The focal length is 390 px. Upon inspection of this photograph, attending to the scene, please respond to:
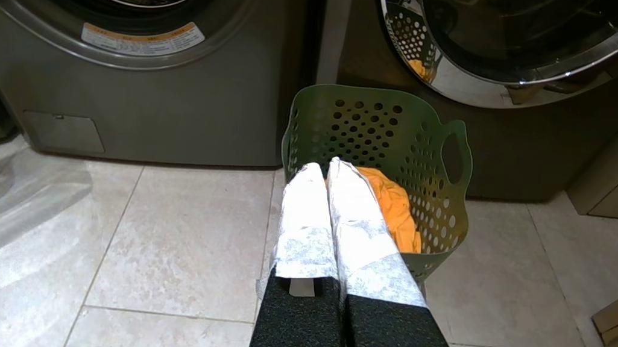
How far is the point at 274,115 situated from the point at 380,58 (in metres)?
0.27

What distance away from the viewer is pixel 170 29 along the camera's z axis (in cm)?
77.4

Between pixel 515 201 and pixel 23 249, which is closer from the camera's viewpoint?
pixel 23 249

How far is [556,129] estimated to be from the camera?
2.830ft

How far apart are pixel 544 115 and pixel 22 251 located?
1.14 metres

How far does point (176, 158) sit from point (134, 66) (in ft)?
0.85

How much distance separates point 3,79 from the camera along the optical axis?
2.670 ft

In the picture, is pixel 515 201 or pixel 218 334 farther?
pixel 515 201

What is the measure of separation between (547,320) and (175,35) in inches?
38.37

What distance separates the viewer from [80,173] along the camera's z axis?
37.53 inches

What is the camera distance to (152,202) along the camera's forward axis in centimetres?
92.1

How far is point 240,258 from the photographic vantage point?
0.84m

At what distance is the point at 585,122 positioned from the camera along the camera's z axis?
85.3cm

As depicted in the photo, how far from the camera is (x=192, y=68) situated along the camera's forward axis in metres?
0.80

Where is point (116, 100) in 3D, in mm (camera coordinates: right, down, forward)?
(-427, -161, 847)

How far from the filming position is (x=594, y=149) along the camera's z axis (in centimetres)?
91.1

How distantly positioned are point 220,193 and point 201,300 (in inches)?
11.23

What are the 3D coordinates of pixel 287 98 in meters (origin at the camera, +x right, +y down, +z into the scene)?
(-0.049, -0.169, 0.882)

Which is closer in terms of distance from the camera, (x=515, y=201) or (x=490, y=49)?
(x=490, y=49)

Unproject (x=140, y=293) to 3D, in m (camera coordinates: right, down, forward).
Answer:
(-0.340, 0.240, 0.760)

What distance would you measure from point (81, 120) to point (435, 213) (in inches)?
31.37
